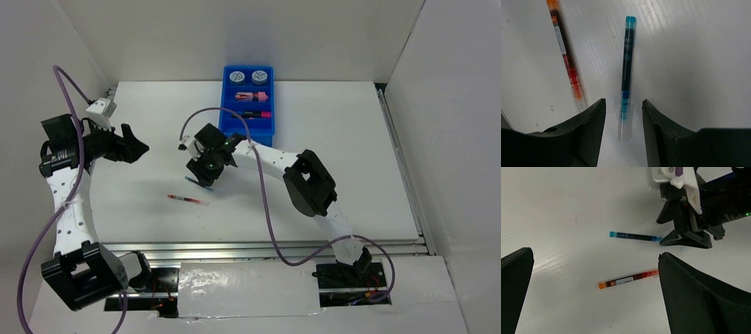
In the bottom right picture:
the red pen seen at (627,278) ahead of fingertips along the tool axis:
101 mm
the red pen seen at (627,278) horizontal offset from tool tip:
45 mm right
